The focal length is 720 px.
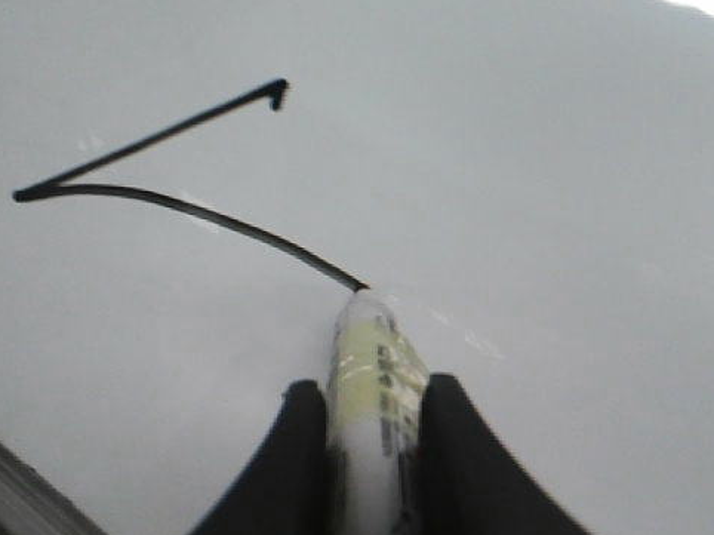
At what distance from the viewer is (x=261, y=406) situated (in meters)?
0.208

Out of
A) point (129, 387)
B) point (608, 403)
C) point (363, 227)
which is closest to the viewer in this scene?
point (608, 403)

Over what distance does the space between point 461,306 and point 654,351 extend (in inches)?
1.90

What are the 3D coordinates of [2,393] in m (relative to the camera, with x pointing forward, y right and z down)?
(0.235, -0.112, 0.039)

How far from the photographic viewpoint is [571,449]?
0.181 metres

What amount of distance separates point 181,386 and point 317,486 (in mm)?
136

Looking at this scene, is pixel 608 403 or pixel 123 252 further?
pixel 123 252

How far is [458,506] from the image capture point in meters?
0.081

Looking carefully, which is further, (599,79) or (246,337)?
(246,337)

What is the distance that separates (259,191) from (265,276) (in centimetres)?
2.5

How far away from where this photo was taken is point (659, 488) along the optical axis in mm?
175

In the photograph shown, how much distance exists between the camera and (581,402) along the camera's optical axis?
18.1 cm

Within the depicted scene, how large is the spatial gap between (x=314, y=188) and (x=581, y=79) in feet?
0.253

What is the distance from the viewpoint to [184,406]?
0.706 feet

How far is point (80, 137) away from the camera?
22.9 centimetres

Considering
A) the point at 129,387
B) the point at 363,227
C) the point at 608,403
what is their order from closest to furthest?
1. the point at 608,403
2. the point at 363,227
3. the point at 129,387

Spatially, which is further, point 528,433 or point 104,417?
point 104,417

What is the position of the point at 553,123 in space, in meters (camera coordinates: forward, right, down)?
(0.185, 0.051, -0.037)

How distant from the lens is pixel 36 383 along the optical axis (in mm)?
231

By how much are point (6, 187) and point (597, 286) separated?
0.184 metres

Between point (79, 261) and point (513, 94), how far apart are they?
140 mm

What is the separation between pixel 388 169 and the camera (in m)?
0.198

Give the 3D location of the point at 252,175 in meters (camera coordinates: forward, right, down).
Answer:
(0.211, -0.030, -0.027)
